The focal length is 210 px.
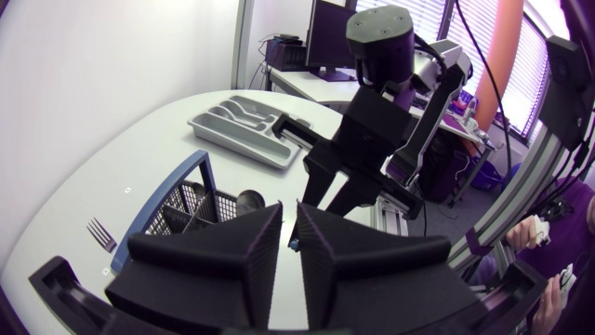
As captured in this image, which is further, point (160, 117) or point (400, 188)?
point (160, 117)

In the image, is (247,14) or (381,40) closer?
(381,40)

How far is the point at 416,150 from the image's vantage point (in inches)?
16.61

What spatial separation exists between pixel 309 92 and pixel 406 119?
1084 mm

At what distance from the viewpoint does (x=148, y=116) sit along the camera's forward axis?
72.2cm

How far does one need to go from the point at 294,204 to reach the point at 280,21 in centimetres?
204.3

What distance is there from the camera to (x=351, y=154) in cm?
17.0

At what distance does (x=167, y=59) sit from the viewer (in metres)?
0.756

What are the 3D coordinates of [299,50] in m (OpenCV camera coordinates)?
(0.080, -0.724, 1.388)

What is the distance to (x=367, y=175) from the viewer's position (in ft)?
0.556

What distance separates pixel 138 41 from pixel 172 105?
333 mm

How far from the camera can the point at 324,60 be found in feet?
4.282

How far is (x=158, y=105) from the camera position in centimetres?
80.2

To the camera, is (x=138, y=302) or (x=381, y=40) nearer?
(x=138, y=302)

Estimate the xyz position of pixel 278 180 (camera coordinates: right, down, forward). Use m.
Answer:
(-0.027, 0.075, 0.562)

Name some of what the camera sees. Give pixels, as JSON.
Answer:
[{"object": "fork", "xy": [100, 233]}, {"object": "grey organizer", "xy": [270, 156]}]

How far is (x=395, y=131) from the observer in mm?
124

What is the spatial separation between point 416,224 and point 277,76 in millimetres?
1517
